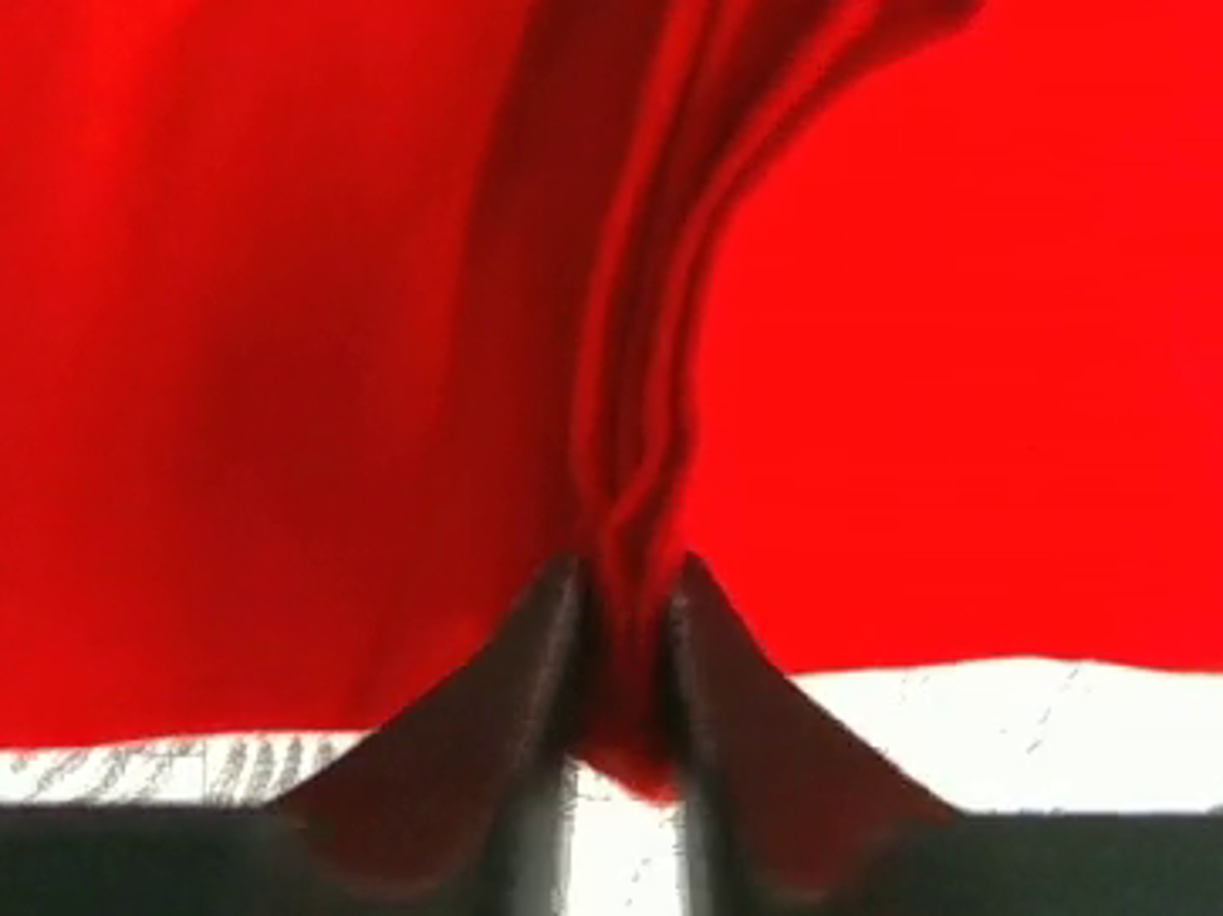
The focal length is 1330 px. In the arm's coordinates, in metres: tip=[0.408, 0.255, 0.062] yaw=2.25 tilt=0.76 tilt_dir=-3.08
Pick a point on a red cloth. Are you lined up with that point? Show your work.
Red cloth: pixel (184, 59)
Where the gripper would land if it went straight down: (541, 522)
Gap right in the image: about -0.037 m
Gap up in the image: about 0.057 m
Image right, in the arm's axes = (cos(yaw), sin(yaw)) = (cos(2.25), sin(2.25)) = (-0.628, 0.778)
Image up, in the arm's axes = (-sin(yaw), cos(yaw)) = (-0.778, -0.628)
Move = gap right * image right + gap up * image up = -0.037 * (-0.628, 0.778) + 0.057 * (-0.778, -0.628) = (-0.021, -0.065) m
Target = tip + move = (0.408, 0.255) + (-0.021, -0.065) = (0.387, 0.190) m
Distance to move = sqrt((-0.021)^2 + (-0.065)^2) = 0.068 m
Lined up (within 0.02 m)? 0.068 >= 0.02, so no
